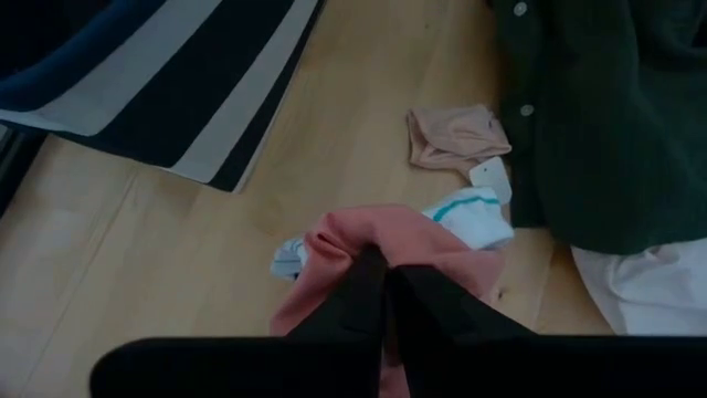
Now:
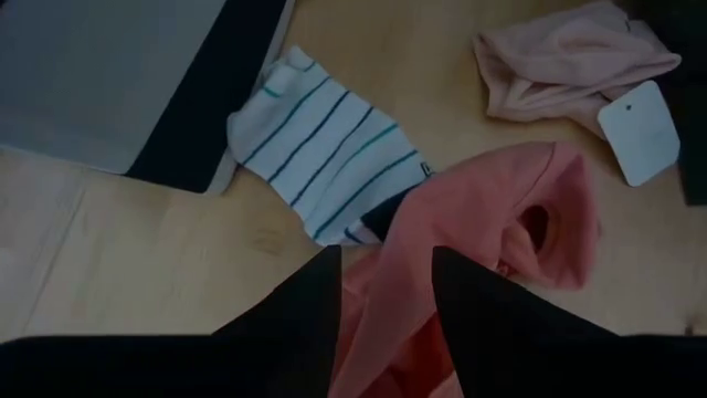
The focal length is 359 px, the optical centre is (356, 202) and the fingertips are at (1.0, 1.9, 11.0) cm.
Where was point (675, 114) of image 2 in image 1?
[510, 176]
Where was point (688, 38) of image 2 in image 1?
[516, 137]
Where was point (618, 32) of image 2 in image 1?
[483, 128]
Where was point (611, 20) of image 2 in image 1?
[481, 120]
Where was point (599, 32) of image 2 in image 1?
[473, 127]
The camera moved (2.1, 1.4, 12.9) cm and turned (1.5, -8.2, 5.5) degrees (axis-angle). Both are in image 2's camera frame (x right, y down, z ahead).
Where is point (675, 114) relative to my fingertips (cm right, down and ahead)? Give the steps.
Match in image 1: (510, 176)
Lens distortion: small
Corrected for the turn = (510, 176) rotated by (-1.5, 8.2, -5.5) degrees = (572, 166)
Disparity in x = 572 - 675 = -103 px
Pixels from centre = 572 - 356 = 216 px
Depth = (focal length * move right - pixels from centre * move ahead) / disparity = (359 * 2.1 - 216 * 12.9) / (-103) = (753.9 - 2786.4) / (-103) = -2032.5 / (-103) = 19.7 cm
Right of the camera ~ 17.8 cm
Down from the camera ~ -4.9 cm
Offset = (right, down, depth) - fingertips = (17.8, -4.9, 19.7) - (1.0, 1.9, 11.0) = (16.8, -6.8, 8.7) cm
Between the fingers? no
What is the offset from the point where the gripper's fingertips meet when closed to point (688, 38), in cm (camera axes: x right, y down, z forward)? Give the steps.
Match in image 1: (516, 137)
Lens distortion: small
Corrected for the turn = (516, 137) rotated by (-1.5, 8.2, -5.5) degrees = (574, 123)
Disparity in x = 574 - 688 = -114 px
Pixels from centre = 574 - 356 = 218 px
Depth = (focal length * move right - pixels from centre * move ahead) / disparity = (359 * 2.1 - 218 * 12.9) / (-114) = (753.9 - 2812.2) / (-114) = -2058.3 / (-114) = 18.1 cm
Right of the camera ~ 16.9 cm
Down from the camera ~ -8.4 cm
Offset = (right, down, depth) - fingertips = (16.9, -8.4, 18.1) - (1.0, 1.9, 11.0) = (15.9, -10.3, 7.1) cm
Between the fingers? no
